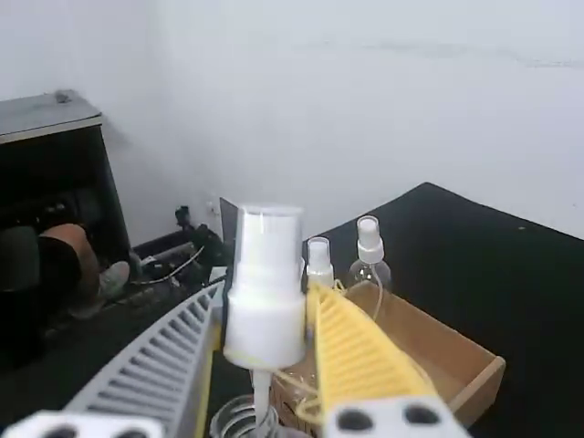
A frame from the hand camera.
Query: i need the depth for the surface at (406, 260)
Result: Maybe 60.1 cm.
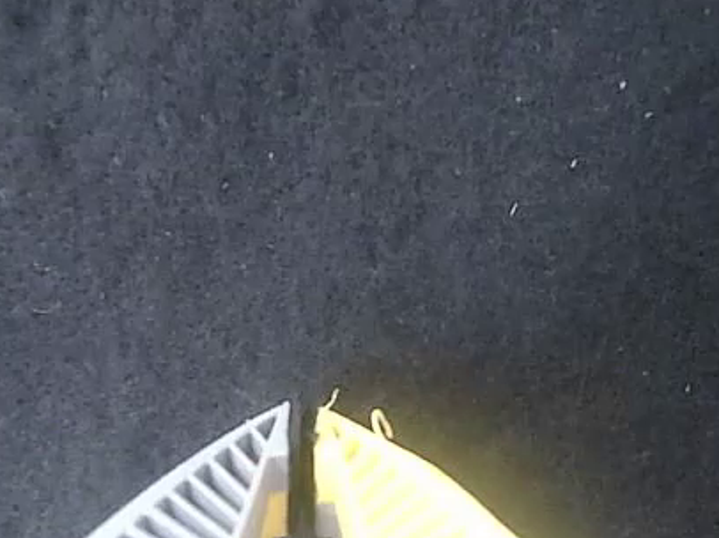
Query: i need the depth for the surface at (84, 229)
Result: Maybe 15.1 cm.
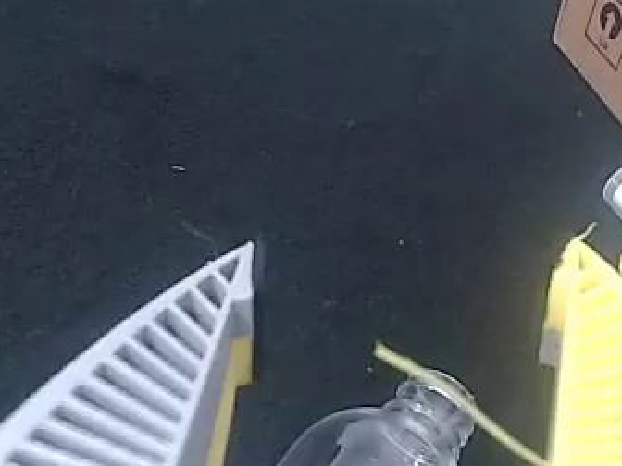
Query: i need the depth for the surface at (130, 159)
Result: Maybe 31.6 cm.
